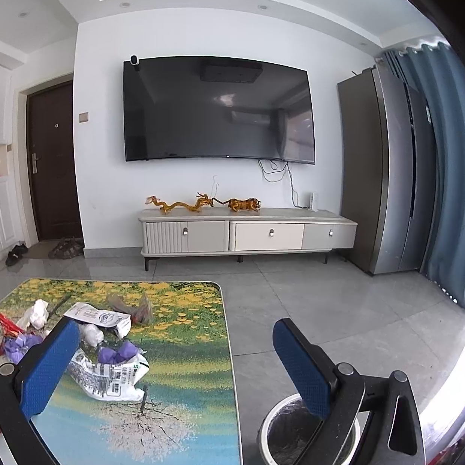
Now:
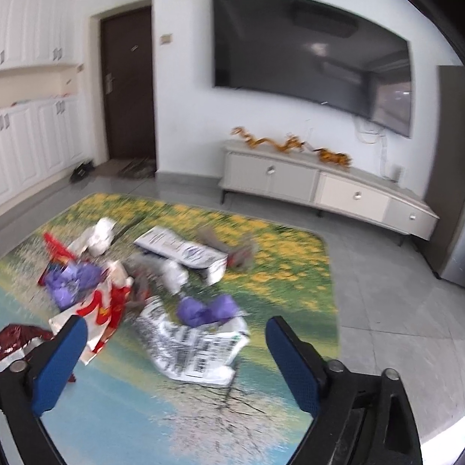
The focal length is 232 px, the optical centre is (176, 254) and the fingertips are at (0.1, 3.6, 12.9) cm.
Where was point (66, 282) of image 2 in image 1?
[19, 348]
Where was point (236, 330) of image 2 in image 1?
[136, 361]
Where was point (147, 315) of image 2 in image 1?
[74, 359]
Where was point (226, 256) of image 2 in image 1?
[129, 316]
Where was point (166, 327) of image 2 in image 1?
[88, 366]
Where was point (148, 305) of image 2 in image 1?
[75, 353]
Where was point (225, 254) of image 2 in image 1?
[128, 315]
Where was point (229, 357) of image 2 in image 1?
[135, 380]
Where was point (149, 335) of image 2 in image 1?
[77, 371]
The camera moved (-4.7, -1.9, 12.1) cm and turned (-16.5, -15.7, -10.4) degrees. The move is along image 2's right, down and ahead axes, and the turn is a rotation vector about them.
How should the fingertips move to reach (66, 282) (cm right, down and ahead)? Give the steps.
In image 1: (19, 348)
Lens distortion: too large to triangulate
Depth by eye ≈ 26.3 cm
Right of the camera ≈ -13.7 cm
Down from the camera ≈ 3.5 cm
From the fingertips = (right, down, depth) - fingertips = (-13.7, 3.5, 26.3) - (0.1, 3.6, 12.9) = (-13.8, -0.1, 13.4) cm
Between the fingers? no
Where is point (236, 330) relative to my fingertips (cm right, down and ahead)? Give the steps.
In image 1: (136, 361)
Lens distortion: too large to triangulate
Depth by eye ≈ 21.4 cm
Right of the camera ≈ 5.9 cm
Down from the camera ≈ 7.5 cm
From the fingertips = (right, down, depth) - fingertips = (5.9, 7.5, 21.4) - (0.1, 3.6, 12.9) = (5.8, 3.9, 8.5) cm
Between the fingers? no
